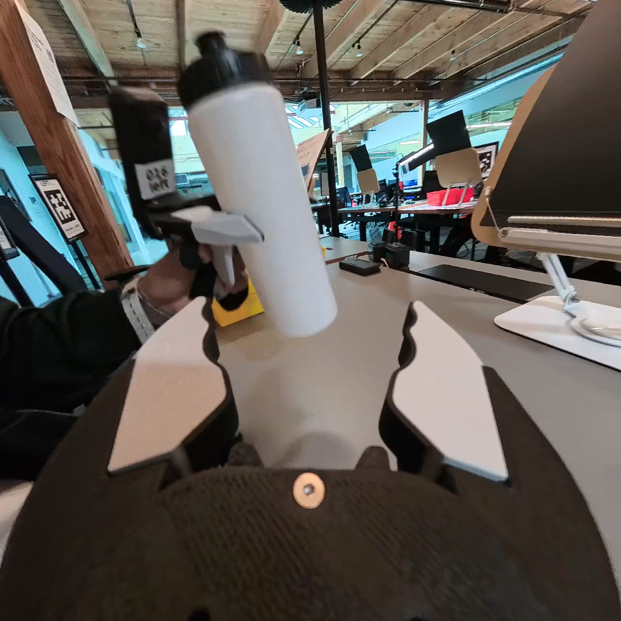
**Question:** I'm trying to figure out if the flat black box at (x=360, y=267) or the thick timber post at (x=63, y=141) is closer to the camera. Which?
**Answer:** the flat black box

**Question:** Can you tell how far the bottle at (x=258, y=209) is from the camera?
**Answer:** 18.4 centimeters

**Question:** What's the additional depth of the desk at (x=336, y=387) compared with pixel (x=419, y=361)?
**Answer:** 23.4 centimeters

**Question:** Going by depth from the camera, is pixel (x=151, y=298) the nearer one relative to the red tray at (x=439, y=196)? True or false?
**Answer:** true

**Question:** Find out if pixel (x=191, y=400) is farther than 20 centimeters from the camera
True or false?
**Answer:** false

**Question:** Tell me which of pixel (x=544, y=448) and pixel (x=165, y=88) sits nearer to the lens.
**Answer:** pixel (x=544, y=448)

